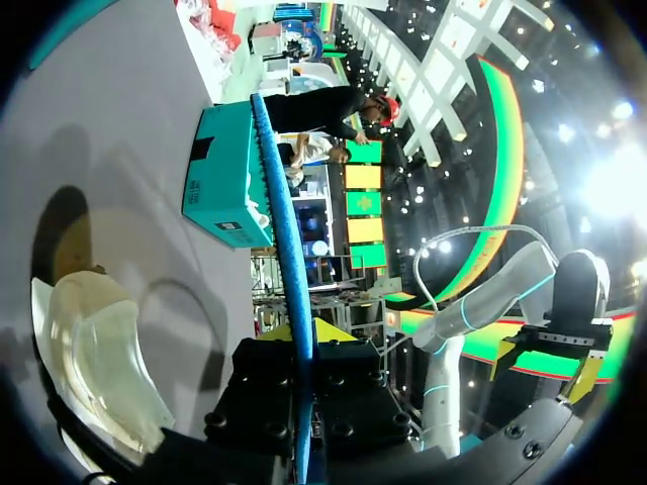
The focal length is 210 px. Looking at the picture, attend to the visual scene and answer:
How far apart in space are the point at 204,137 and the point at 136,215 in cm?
26.6

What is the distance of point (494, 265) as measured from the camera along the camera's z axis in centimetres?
340.3

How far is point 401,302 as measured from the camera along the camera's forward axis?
5567mm

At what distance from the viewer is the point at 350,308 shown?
8.488 feet

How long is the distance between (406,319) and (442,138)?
16.720ft

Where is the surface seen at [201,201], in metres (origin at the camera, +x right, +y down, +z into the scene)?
(-0.225, -0.079, 0.371)

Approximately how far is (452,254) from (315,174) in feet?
15.198

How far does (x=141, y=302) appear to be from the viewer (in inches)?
8.60

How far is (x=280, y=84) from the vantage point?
158.63 inches

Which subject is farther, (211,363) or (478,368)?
(478,368)

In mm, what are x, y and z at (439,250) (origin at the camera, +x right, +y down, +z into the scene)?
(3186, 213, 4914)

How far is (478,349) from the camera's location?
9.245ft

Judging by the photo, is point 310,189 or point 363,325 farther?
point 310,189

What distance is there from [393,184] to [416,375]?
6.273 metres

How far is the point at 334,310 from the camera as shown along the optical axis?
253.6 centimetres

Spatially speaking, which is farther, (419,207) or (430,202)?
(419,207)

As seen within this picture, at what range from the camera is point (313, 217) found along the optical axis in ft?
20.848

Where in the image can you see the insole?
(287, 253)
